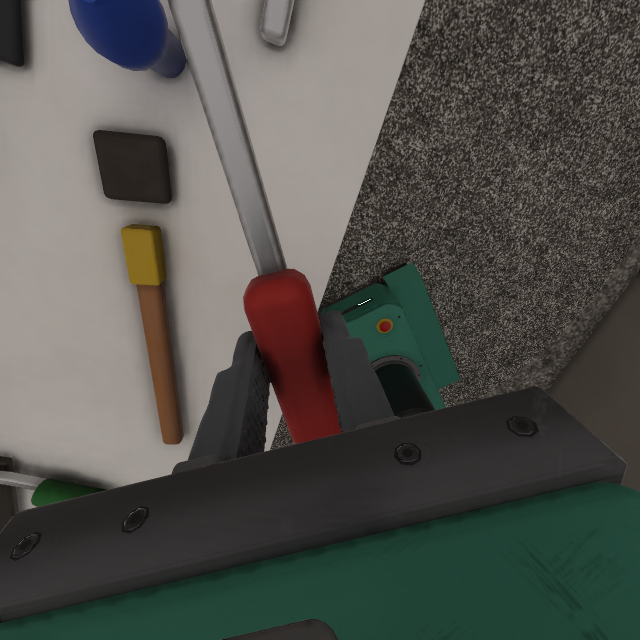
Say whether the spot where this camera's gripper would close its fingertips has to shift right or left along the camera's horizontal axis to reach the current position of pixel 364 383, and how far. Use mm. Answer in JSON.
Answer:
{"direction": "right", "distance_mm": 26}

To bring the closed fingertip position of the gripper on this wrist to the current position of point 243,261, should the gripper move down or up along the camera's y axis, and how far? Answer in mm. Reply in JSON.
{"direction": "up", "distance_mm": 65}

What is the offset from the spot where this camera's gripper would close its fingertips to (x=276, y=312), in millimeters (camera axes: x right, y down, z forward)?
(-4, -12, -34)

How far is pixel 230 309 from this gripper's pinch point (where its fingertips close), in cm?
19.1

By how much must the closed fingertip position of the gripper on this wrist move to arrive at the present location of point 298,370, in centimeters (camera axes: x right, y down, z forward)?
(0.3, 1.2, -2.1)

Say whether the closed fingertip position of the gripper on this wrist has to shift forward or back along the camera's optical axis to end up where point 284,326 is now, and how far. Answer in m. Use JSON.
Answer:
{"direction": "back", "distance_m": 0.031}

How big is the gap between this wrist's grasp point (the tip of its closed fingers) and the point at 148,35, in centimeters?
17.8

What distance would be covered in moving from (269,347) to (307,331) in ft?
0.05

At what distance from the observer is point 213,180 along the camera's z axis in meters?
0.27

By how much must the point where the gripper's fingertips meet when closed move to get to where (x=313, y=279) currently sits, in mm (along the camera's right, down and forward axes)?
(6, -50, 165)

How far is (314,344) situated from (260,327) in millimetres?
23

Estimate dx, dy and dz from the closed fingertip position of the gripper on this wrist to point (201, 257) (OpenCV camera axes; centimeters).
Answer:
(-9.9, -6.8, 14.7)

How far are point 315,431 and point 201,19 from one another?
152 millimetres

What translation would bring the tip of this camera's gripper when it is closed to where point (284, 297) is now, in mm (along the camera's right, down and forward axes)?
(-1, -17, -35)

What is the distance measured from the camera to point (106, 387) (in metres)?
0.35

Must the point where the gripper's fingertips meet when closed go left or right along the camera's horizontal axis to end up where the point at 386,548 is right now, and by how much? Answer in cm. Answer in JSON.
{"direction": "right", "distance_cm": 2.1}

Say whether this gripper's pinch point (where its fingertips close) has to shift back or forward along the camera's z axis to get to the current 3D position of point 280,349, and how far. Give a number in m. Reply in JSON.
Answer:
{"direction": "back", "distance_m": 0.027}

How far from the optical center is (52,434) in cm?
37.9

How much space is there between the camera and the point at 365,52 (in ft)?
0.79

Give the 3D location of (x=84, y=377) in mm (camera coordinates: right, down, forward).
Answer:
(-258, 63, 348)
